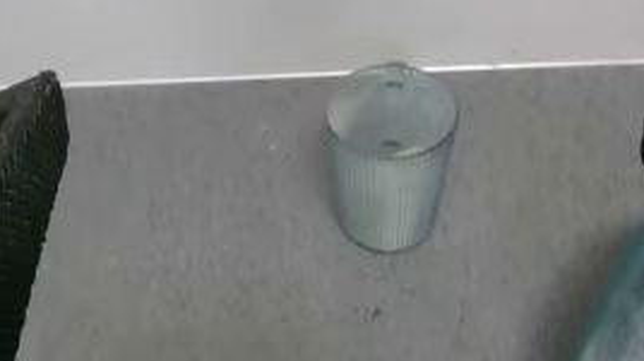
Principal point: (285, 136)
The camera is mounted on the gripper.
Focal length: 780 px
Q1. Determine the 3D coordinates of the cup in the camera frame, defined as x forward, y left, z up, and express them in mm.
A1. (460, -62, -12)

